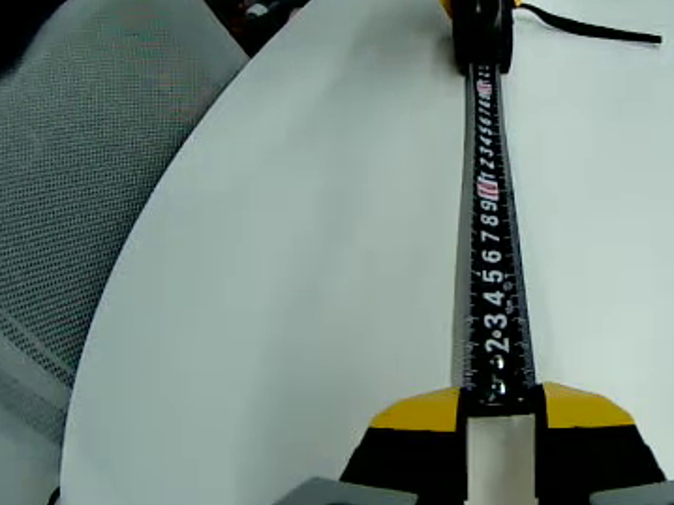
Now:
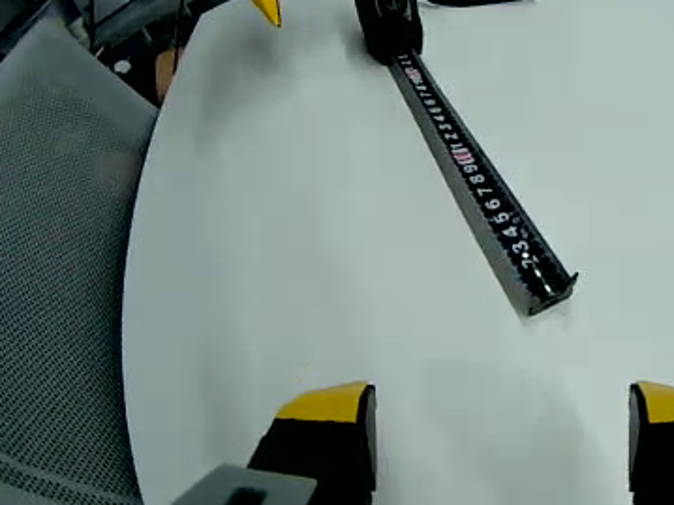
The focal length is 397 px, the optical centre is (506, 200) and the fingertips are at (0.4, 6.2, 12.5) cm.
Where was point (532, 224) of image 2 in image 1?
[524, 299]
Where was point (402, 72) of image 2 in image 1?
[473, 83]
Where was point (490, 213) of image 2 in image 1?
[482, 265]
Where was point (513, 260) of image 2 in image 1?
[476, 334]
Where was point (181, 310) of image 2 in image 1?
[183, 250]
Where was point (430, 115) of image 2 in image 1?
[478, 135]
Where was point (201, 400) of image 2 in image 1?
[170, 338]
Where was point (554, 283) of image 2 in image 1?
[512, 384]
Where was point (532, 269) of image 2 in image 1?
[494, 356]
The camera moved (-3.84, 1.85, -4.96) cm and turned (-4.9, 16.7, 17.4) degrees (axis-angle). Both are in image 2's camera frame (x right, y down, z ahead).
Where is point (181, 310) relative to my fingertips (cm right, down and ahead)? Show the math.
In image 1: (183, 250)
Lens distortion: too large to triangulate
Estimated depth ~ 17.3 cm
Right of the camera ~ -19.7 cm
Down from the camera ~ 6.7 cm
Offset = (right, down, depth) - fingertips = (-19.7, 6.7, 17.3) - (0.4, 6.2, 12.5) = (-20.1, 0.5, 4.8) cm
Between the fingers? no
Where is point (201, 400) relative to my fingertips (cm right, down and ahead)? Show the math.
In image 1: (170, 338)
Lens distortion: too large to triangulate
Estimated depth ~ 14.3 cm
Right of the camera ~ -16.1 cm
Down from the camera ~ 10.6 cm
Offset = (right, down, depth) - fingertips = (-16.1, 10.6, 14.3) - (0.4, 6.2, 12.5) = (-16.5, 4.4, 1.8) cm
Between the fingers? no
